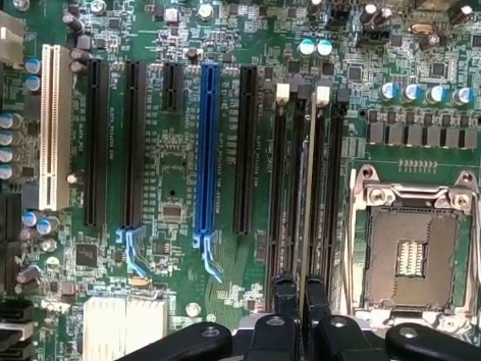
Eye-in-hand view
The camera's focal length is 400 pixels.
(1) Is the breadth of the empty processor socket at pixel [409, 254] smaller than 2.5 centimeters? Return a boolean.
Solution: false
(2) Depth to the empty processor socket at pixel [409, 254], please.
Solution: 8.8 inches
